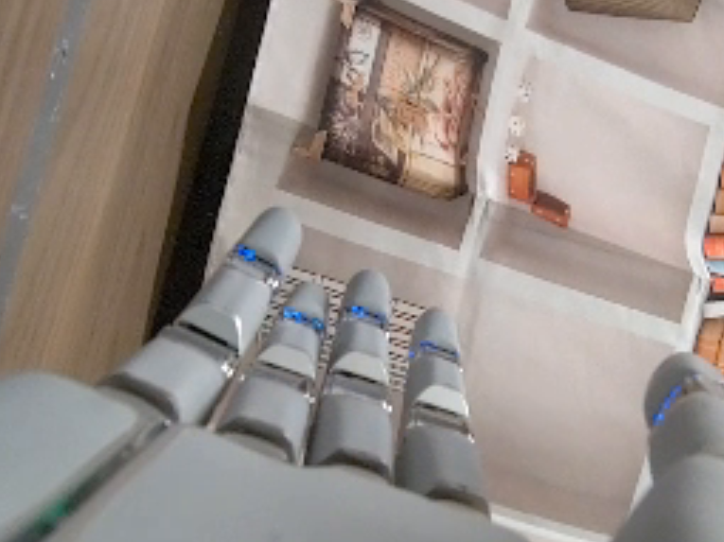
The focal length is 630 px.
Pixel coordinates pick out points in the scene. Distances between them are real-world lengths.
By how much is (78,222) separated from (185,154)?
174mm

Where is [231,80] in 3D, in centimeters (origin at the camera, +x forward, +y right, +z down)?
(51.5, -9.6, -13.3)

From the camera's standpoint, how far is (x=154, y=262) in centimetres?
48.3

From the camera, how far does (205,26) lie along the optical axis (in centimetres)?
46.1

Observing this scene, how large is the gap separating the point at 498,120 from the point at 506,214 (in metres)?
0.077

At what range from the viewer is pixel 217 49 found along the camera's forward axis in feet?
1.623

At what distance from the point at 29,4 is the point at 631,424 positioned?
47.0 centimetres

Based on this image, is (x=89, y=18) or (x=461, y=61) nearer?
(x=89, y=18)

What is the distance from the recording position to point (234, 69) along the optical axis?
20.29 inches

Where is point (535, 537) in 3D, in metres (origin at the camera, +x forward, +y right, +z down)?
(0.503, 0.147, 0.209)

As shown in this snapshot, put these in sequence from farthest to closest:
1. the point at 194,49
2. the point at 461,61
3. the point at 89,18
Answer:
the point at 461,61 > the point at 194,49 > the point at 89,18

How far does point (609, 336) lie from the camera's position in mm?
497

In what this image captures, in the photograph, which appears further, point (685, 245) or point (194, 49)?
point (685, 245)

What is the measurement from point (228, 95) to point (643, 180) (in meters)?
0.348

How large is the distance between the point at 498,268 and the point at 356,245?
0.113m

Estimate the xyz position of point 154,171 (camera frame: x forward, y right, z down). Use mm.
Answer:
(434, -129, -57)

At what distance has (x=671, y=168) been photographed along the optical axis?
527mm

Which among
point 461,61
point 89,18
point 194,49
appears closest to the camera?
point 89,18

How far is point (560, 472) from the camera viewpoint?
19.52 inches

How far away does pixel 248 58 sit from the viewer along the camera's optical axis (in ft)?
1.686

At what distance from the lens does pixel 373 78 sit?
1.644 feet

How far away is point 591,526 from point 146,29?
1.529 feet
